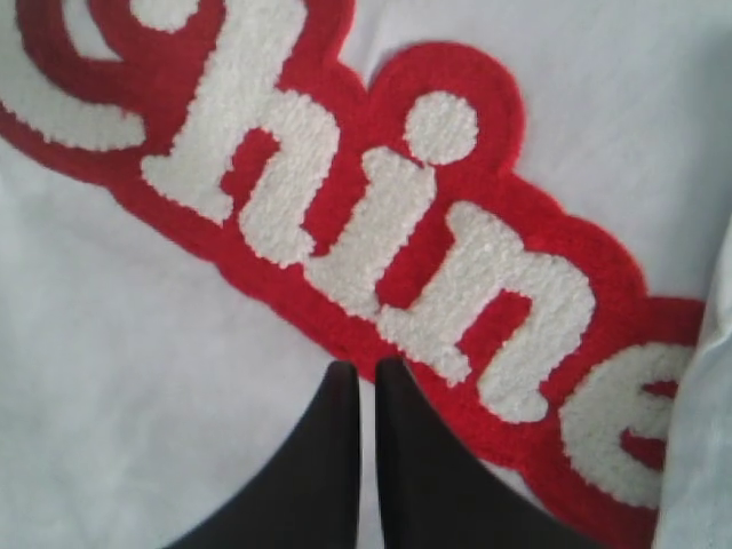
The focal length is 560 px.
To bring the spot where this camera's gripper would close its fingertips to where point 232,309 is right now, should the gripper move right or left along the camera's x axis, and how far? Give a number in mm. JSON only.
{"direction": "left", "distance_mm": 34}

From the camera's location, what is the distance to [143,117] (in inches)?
5.54

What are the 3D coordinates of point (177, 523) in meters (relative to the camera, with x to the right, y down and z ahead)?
(-0.054, 0.079, 0.165)

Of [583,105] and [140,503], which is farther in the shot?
[140,503]

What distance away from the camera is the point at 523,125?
12.4 cm

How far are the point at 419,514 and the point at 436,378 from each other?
0.079m

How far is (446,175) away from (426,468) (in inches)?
2.86

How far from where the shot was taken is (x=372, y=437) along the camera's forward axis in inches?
3.79

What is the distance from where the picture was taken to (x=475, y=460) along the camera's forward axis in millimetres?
77

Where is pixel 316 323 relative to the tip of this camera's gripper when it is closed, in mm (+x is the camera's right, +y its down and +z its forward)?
(-12, -13, 24)

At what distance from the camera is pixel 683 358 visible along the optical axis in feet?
0.423

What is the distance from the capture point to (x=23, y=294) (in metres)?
0.159

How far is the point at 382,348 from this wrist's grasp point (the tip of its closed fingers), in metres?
0.024

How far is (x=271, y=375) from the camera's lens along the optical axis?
150 mm

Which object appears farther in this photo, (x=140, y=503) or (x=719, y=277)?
(x=140, y=503)

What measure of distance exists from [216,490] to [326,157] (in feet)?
0.325

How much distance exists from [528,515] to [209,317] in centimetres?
10.5

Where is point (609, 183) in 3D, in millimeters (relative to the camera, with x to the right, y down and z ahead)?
(53, -15, 124)

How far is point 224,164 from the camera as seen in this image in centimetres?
13.9

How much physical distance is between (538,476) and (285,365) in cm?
6.9

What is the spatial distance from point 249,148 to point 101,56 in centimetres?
4.3

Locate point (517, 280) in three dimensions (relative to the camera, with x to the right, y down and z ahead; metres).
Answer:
(0.036, 0.007, 0.132)

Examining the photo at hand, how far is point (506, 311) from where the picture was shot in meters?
0.134

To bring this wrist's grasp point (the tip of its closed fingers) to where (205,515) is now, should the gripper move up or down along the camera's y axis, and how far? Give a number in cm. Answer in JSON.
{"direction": "down", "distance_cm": 4.4}
